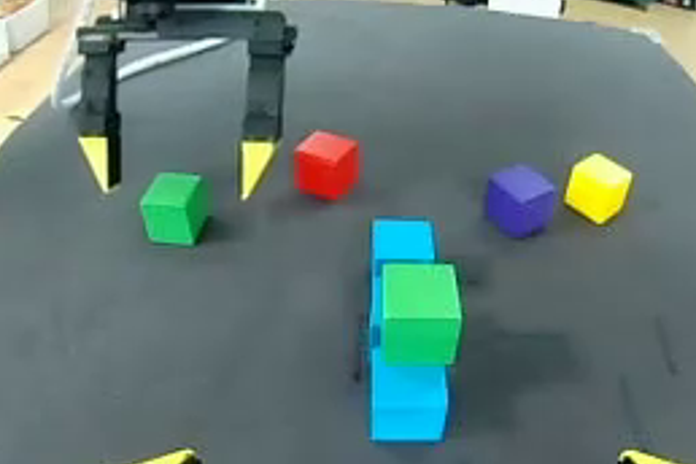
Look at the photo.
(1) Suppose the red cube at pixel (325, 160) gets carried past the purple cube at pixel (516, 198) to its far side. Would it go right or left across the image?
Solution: Right.
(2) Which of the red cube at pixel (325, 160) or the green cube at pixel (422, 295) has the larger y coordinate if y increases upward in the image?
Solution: The red cube.
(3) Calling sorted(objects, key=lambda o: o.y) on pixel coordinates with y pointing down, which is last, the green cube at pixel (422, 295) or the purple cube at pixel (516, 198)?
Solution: The green cube.
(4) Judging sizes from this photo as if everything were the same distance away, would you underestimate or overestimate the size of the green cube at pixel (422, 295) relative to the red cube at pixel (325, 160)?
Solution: Overestimate.
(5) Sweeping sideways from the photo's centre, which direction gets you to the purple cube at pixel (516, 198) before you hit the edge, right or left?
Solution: Right.
